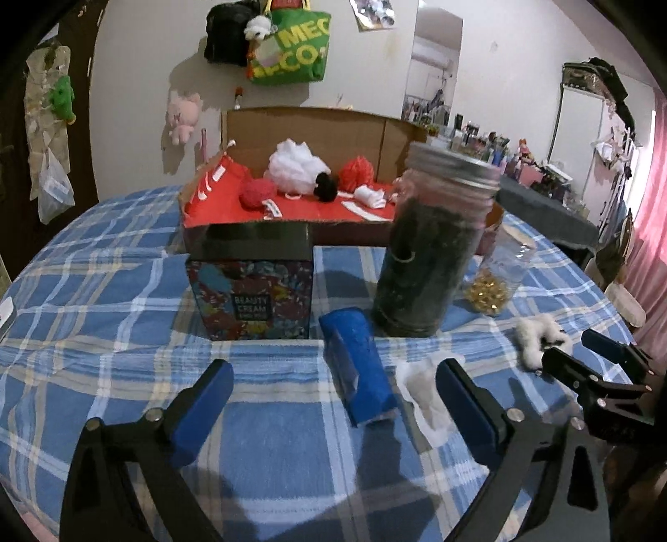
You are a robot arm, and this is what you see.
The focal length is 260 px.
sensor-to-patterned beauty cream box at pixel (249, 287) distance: 13.0 cm.
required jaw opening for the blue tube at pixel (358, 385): 3.1 cm.
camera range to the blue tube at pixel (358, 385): 13.0 cm.
